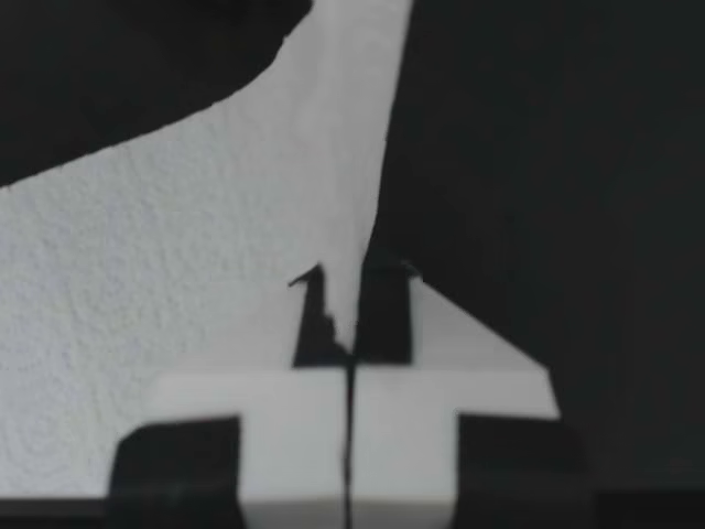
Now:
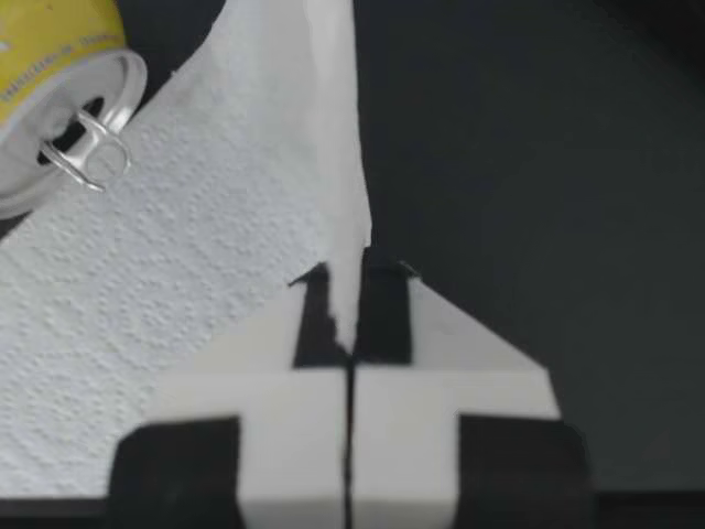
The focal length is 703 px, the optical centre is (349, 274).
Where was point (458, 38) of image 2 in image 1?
out of view
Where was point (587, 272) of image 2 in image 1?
[669, 41]
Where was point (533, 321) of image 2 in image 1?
[627, 82]
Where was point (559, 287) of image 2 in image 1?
[646, 54]
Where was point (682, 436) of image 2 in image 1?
out of view
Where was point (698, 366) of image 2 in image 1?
out of view
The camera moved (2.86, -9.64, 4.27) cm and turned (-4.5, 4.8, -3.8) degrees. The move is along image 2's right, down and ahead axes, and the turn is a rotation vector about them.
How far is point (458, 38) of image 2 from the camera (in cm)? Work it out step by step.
Match in image 1: out of view, so can't triangulate
Depth ~ 21.8 cm
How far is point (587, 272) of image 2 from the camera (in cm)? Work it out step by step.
Match in image 1: (669, 41)
Lens distortion: small
With the camera's turn undone = (669, 41) rotated by (4.5, -4.8, 3.8) degrees = (624, 7)
Shift in y = 7 - 272 = -265 px
Pixels from centre = 7 - 274 = -267 px
Depth = (focal length * move down - pixels from centre * move ahead) / shift = (703 * (-9.64) - (-267) * 4.27) / (-265) = (-6776.92 - (-1140.09)) / (-265) = -5636.83 / (-265) = 21.3 cm
